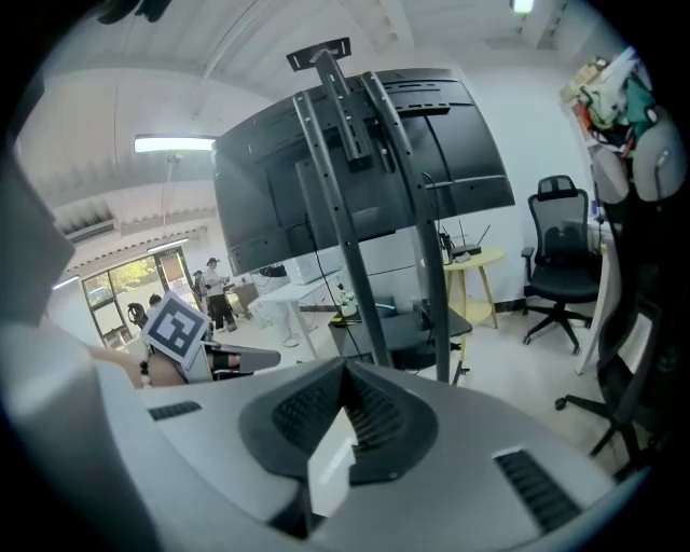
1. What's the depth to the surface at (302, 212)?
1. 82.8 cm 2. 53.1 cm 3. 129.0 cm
2
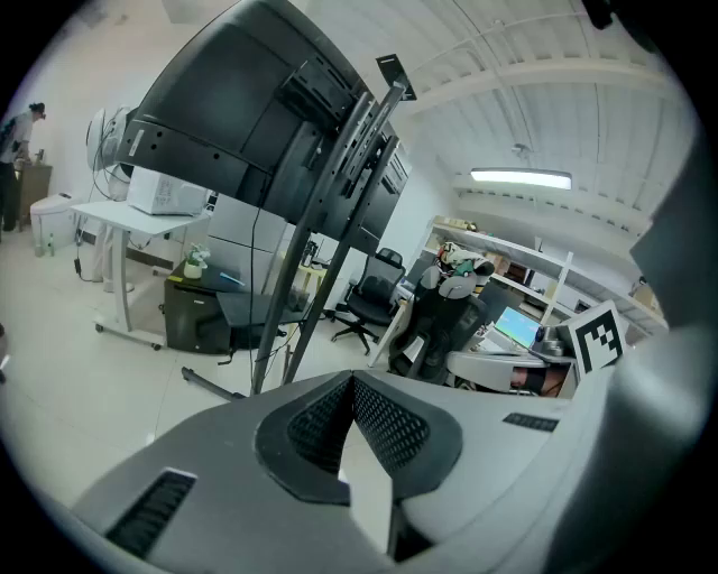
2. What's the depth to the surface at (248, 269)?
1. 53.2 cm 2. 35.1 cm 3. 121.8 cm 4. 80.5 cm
3
